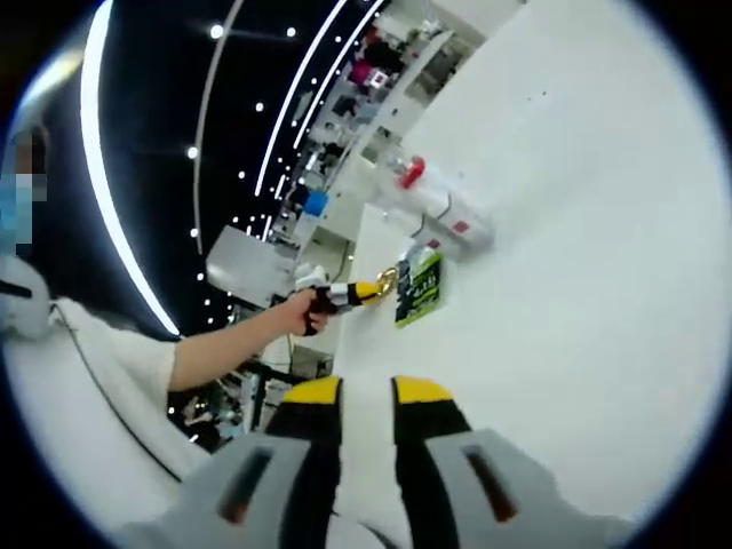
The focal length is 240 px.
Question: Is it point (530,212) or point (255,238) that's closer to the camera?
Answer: point (530,212)

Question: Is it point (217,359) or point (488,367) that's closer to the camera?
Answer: point (488,367)

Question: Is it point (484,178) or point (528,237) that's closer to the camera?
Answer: point (528,237)

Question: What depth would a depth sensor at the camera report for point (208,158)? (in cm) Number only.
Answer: 284.0

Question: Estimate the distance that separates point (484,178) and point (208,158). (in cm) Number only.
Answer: 401.9

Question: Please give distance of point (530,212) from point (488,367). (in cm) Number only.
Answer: 18.0

